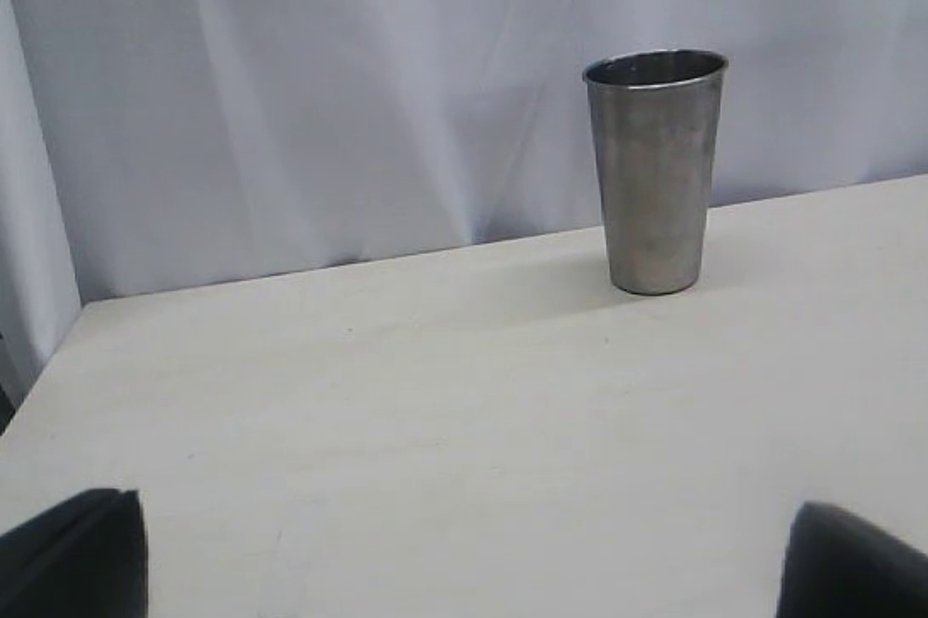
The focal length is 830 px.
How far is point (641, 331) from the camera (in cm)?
52.5
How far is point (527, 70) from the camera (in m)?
0.615
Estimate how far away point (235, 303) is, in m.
0.637
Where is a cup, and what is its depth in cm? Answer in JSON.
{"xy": [653, 101], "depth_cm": 48.6}
